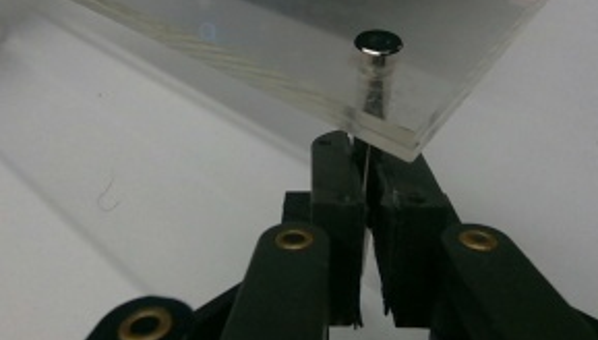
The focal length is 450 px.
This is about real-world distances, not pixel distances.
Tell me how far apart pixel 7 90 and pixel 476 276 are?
0.707 feet

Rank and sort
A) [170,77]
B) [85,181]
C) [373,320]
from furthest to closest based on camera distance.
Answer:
[170,77] > [85,181] > [373,320]

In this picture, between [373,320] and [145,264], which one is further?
[145,264]

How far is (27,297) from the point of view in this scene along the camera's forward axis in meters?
0.146

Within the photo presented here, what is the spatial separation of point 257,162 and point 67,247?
0.223 feet

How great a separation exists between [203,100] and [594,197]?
0.144m

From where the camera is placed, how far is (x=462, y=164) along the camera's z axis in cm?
14.9

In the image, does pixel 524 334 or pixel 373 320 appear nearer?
pixel 524 334

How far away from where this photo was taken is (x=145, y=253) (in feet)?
0.485

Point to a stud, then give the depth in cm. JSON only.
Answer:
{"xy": [377, 48], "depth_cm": 8.9}

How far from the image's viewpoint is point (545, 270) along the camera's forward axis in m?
0.126

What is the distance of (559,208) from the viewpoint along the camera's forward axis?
13.5 cm

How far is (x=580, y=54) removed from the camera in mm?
168

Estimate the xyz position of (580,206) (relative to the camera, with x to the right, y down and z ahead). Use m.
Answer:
(0.087, 0.011, 0.135)

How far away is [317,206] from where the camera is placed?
75 millimetres

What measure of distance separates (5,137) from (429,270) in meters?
0.182

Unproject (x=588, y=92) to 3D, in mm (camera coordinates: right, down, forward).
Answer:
(106, -28, 157)

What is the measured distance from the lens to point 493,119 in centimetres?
15.7
